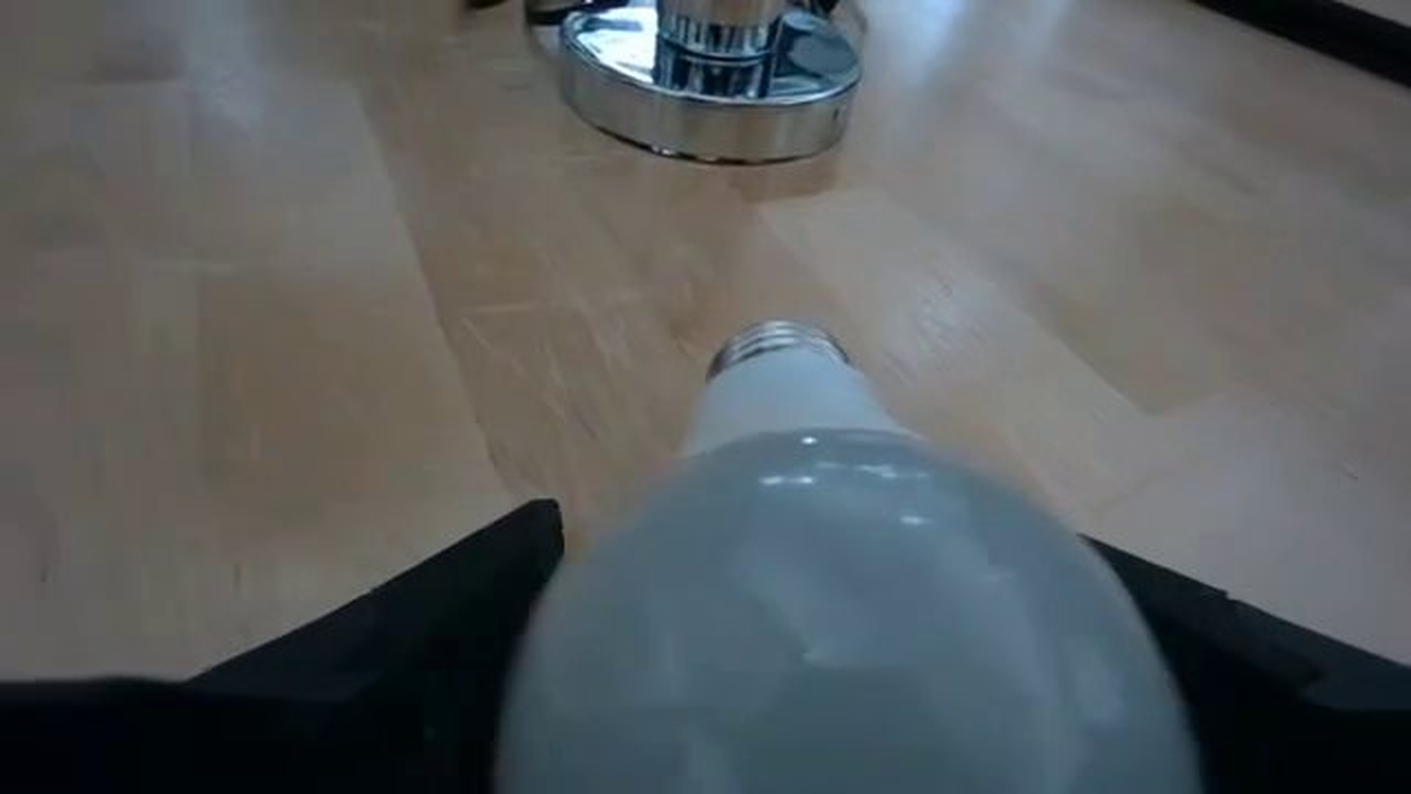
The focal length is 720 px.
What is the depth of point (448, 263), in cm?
16.8
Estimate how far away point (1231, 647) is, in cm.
6.3
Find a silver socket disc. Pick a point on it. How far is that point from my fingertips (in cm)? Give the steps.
Where the fingertips would meet: at (777, 522), depth ≈ 10.9 cm
Silver socket disc: at (702, 109), depth ≈ 20.9 cm
Forward = object depth - fingertip depth = 20.9 - 10.9 = 10.0 cm
Right of the fingertips ≈ -1.2 cm
Down from the fingertips ≈ -10.4 cm
Straight-line distance = √(forward² + right² + down²) = √(10.0² + (-1.2)² + (-10.4)²) = 14.5 cm
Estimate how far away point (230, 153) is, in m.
0.192
